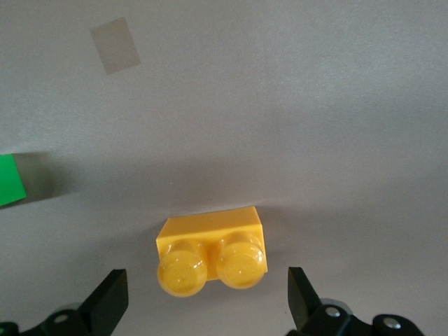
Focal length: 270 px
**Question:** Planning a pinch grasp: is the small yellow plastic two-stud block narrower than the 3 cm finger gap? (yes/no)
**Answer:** No

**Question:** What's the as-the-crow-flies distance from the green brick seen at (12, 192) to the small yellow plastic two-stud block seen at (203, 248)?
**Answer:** 13.0 cm

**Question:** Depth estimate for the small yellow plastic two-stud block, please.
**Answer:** 15.7 cm

